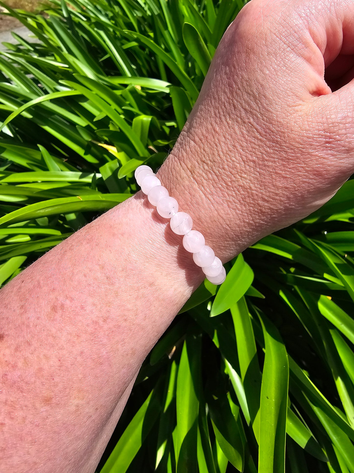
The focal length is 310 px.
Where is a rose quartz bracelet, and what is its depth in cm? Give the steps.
Pixel: (180, 224)
Opposite edges: (138, 167), (223, 282)
Apparent size = √((223 - 138)² + (282 - 167)²) = 143 px
Physical size ≈ 6.5 cm
Distance from the camera = focal length · physical size / apparent size = 310 · 6.5 / 143 = 14.1 cm
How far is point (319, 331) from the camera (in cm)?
19.0
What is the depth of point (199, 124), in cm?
14.9
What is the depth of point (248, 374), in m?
0.18
